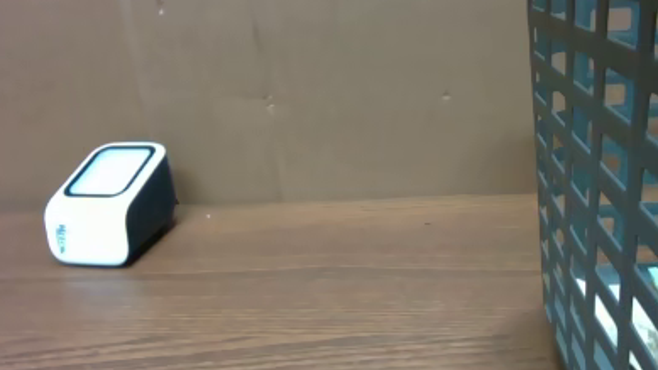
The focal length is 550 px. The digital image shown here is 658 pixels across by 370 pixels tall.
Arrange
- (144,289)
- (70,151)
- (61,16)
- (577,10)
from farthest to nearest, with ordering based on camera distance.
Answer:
(70,151) > (61,16) > (144,289) > (577,10)

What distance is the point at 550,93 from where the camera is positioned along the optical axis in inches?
10.27

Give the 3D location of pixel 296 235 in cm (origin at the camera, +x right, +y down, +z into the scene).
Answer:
(-3.2, 5.3, 57.5)

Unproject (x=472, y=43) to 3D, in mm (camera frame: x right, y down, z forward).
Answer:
(150, -147, 565)

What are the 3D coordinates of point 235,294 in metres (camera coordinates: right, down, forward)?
(-0.080, 0.096, 0.481)

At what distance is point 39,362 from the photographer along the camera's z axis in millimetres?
423

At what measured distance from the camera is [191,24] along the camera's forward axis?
0.607 m

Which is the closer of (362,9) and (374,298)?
(374,298)

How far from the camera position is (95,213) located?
1.751ft

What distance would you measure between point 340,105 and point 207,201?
206 millimetres

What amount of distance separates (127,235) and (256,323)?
7.00 inches

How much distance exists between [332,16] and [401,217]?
222mm

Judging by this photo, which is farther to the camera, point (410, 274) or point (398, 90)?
point (398, 90)

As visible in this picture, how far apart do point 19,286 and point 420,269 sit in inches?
14.87

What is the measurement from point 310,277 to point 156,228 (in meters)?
0.199

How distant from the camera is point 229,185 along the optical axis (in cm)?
66.9

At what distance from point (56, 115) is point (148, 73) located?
0.431 ft

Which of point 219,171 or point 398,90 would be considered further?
point 219,171

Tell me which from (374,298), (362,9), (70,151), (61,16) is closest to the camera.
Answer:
(374,298)

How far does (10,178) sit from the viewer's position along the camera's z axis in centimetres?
72.0

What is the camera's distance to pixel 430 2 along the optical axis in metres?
0.558

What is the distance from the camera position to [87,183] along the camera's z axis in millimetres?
574

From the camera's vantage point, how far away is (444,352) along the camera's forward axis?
1.241ft
